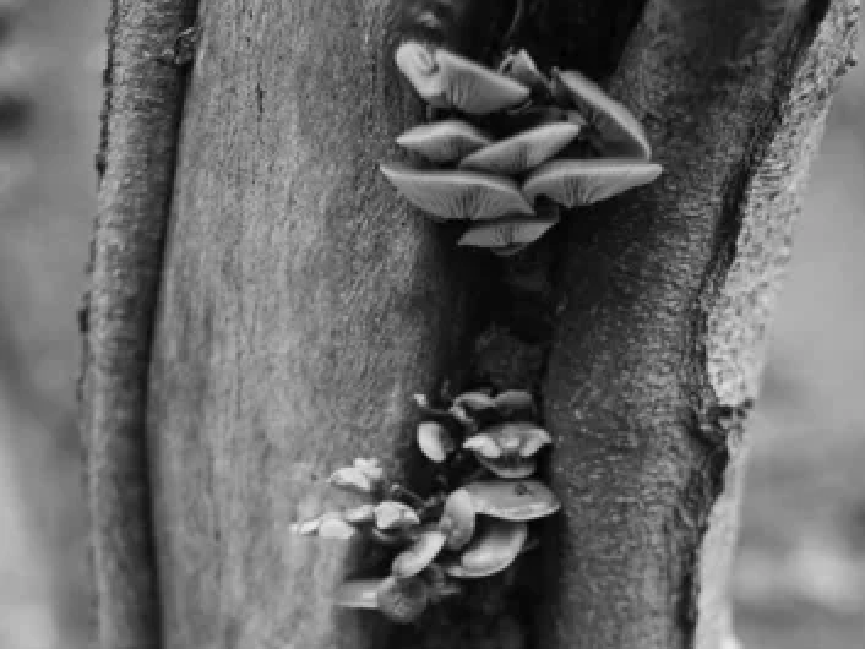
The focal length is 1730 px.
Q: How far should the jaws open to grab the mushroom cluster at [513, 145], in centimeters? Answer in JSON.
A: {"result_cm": 8.9}
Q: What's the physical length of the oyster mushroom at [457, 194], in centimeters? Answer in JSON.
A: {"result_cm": 5.2}
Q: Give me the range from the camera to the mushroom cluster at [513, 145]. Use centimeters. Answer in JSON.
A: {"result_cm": 57.5}
